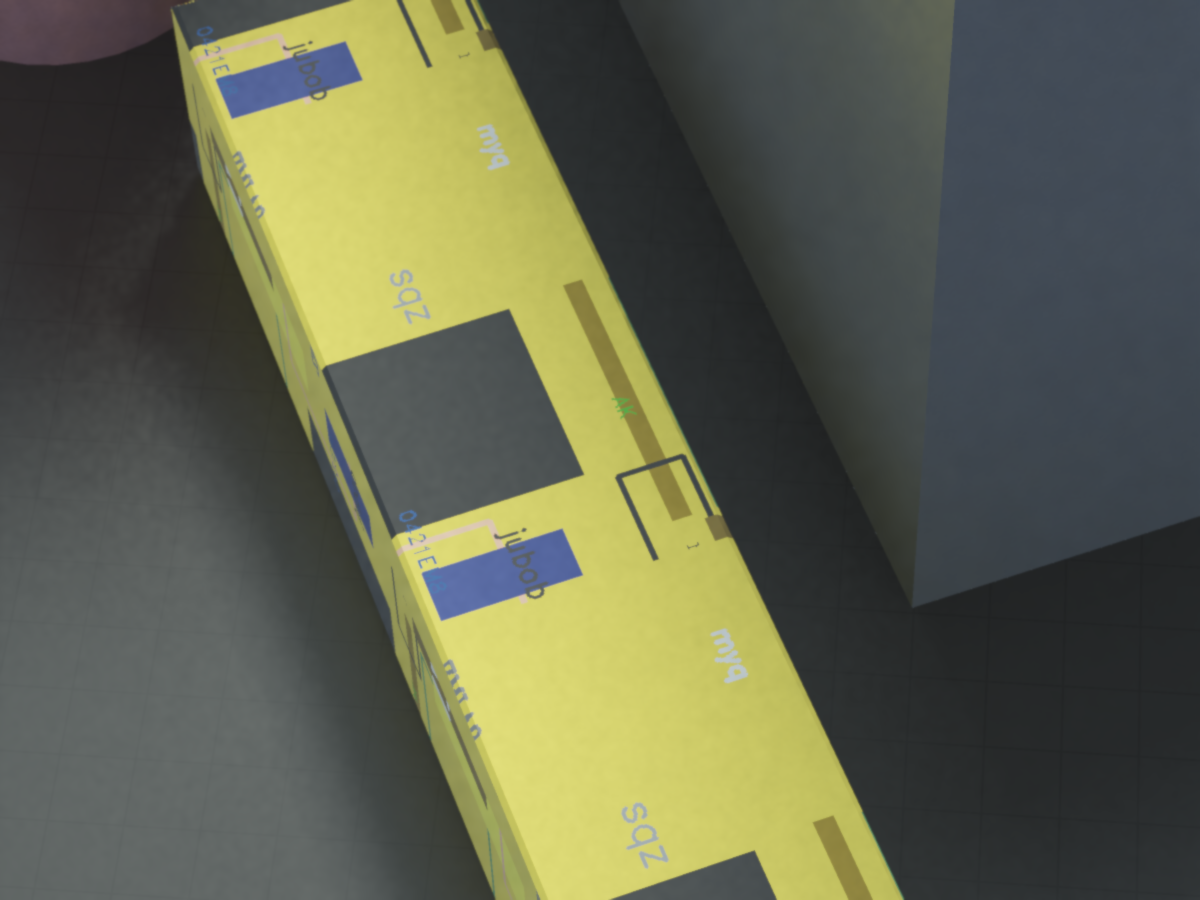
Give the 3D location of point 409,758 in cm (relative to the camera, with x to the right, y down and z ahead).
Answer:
(-2.7, 4.4, 57.9)

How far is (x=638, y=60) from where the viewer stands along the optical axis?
0.654m

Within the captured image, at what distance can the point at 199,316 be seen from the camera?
24.63 inches

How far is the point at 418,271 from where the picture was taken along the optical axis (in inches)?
22.81

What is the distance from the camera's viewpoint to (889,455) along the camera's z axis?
57.8 centimetres

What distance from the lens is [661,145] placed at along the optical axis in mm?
643

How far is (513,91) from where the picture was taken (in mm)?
598

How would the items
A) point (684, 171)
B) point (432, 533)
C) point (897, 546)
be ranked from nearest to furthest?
point (432, 533)
point (897, 546)
point (684, 171)

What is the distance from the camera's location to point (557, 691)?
53.8cm

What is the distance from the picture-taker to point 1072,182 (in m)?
0.521

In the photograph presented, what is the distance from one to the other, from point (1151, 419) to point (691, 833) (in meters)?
0.098

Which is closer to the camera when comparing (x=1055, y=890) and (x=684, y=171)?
(x=1055, y=890)

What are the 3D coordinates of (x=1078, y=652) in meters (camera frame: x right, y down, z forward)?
(0.070, 0.029, 0.586)

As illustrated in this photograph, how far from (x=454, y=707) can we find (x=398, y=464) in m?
0.037

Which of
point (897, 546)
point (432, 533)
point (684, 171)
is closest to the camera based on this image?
point (432, 533)

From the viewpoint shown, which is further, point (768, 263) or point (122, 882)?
point (768, 263)

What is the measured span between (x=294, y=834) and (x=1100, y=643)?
0.120 m

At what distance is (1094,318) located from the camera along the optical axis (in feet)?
1.796

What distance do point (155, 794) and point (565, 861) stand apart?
0.080 m

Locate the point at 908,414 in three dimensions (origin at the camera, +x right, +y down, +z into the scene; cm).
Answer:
(4.3, -0.5, 56.1)

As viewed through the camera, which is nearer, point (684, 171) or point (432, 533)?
point (432, 533)

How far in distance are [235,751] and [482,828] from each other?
0.045 meters

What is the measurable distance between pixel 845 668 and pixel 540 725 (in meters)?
0.067
